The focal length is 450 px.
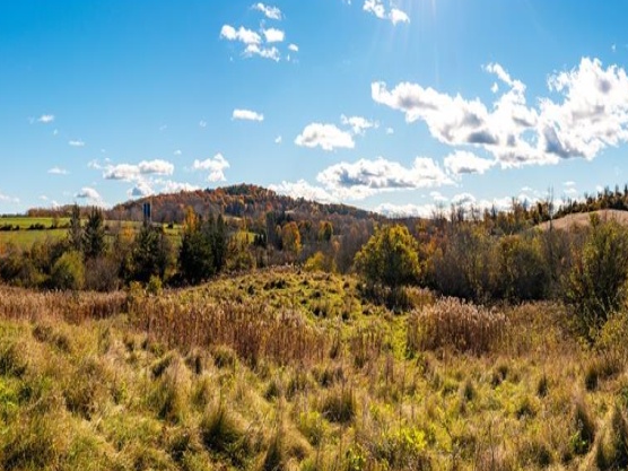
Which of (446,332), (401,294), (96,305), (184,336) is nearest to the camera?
(184,336)

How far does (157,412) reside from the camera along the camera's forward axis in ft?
15.6

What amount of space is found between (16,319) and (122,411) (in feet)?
15.5

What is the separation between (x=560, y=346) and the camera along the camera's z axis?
8.72 metres

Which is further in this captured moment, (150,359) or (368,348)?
(368,348)

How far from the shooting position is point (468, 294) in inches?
1527

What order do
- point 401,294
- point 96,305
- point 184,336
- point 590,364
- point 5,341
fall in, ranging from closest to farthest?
point 5,341 < point 590,364 < point 184,336 < point 96,305 < point 401,294

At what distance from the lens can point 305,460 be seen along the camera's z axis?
413cm

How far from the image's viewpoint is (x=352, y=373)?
7005 mm

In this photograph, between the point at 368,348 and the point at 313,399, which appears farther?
the point at 368,348

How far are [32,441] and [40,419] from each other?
31cm

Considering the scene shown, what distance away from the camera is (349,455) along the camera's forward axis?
14.1 ft

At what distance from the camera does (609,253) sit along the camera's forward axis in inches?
405

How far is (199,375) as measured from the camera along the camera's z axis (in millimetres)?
6147

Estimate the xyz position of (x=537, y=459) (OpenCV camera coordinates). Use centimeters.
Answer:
(218, 219, 431)

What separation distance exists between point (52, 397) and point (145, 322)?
5292 mm

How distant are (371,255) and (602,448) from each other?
95.3 ft

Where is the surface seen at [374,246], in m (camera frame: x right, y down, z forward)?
(4.49, 0.86, 33.29)

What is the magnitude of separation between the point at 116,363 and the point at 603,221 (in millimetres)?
11055

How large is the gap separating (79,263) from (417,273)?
3281cm

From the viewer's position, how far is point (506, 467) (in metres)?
4.01

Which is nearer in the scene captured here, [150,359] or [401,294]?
[150,359]

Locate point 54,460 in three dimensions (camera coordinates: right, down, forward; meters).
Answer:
(-1.99, 1.73, 3.50)
